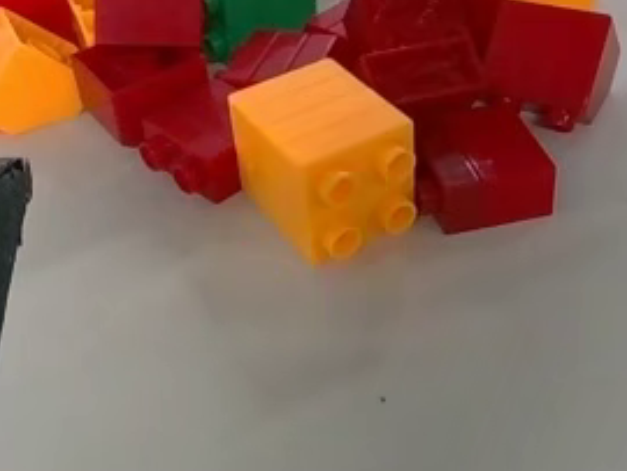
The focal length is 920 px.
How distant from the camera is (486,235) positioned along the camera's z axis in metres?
0.25

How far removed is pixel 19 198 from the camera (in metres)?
0.10

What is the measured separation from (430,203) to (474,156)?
0.02 metres

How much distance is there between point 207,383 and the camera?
21.4 cm

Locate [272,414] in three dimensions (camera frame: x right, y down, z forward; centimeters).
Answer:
(-0.9, 3.9, 20.6)

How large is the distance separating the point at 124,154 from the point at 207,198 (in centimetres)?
4.0

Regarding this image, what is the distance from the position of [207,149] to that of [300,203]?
3.9 centimetres

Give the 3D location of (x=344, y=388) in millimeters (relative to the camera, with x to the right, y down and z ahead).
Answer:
(7, 34, 211)

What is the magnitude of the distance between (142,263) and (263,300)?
0.04 m

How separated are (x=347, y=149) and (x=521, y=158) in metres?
0.05

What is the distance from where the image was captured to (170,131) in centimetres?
25.4

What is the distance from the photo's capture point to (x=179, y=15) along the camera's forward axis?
0.26 metres

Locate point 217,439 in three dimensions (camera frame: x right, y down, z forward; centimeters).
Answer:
(-2.1, 4.4, 20.2)

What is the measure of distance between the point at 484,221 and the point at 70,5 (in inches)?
6.26

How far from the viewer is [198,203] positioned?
261 mm

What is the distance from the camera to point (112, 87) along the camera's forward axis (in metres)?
0.26

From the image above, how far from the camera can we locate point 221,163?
24.6 cm

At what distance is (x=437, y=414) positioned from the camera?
0.668 ft
